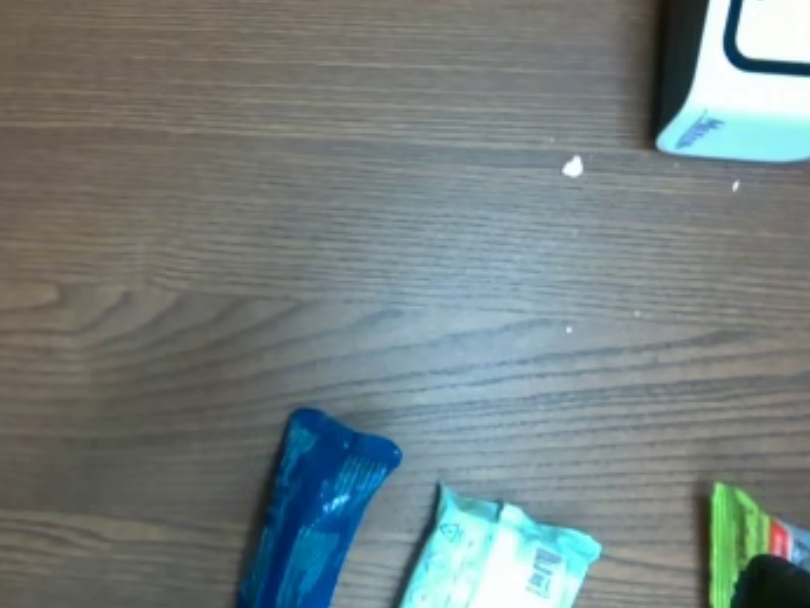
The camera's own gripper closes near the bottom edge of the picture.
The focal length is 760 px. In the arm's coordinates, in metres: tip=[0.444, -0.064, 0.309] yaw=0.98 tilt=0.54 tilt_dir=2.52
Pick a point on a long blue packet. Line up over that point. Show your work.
Long blue packet: pixel (340, 464)
Going straight down, the gripper lands at: (309, 445)
Offset right in the picture ≈ 0.016 m
Offset up in the picture ≈ -0.008 m
Picture right, in the arm's axes = (cos(yaw), sin(yaw)) = (cos(0.98), sin(0.98)) = (0.557, 0.830)
Picture up, in the arm's axes = (-sin(yaw), cos(yaw)) = (-0.830, 0.557)
Move = offset right × picture right + offset up × picture up = 0.016 × (0.557, 0.830) + (-0.008) × (-0.830, 0.557) = (0.016, 0.009) m
Goal = tip + move = (0.444, -0.064) + (0.016, 0.009) = (0.460, -0.055) m
Length of the move = √(0.016² + 0.009²) = 0.018 m
Lined up already (within 0.02 m)? 0.018 < 0.02, so yes
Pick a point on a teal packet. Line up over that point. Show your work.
Teal packet: pixel (499, 571)
Going straight down, the gripper lands at: (309, 445)
Offset right in the picture ≈ 0.095 m
Offset up in the picture ≈ -0.060 m
Picture right, in the arm's axes = (cos(yaw), sin(yaw)) = (cos(0.98), sin(0.98)) = (0.557, 0.830)
Picture up, in the arm's axes = (-sin(yaw), cos(yaw)) = (-0.830, 0.557)
Move = offset right × picture right + offset up × picture up = 0.095 × (0.557, 0.830) + (-0.060) × (-0.830, 0.557) = (0.103, 0.045) m
Goal = tip + move = (0.444, -0.064) + (0.103, 0.045) = (0.547, -0.019) m
Length of the move = √(0.103² + 0.045²) = 0.112 m
Lined up already (within 0.02 m)? 0.112 ≥ 0.02, so no
